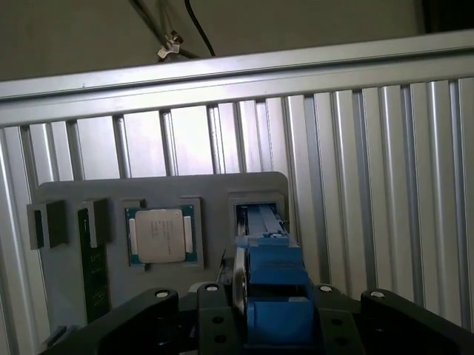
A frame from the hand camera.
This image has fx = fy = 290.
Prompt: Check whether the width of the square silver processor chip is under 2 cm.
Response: No.

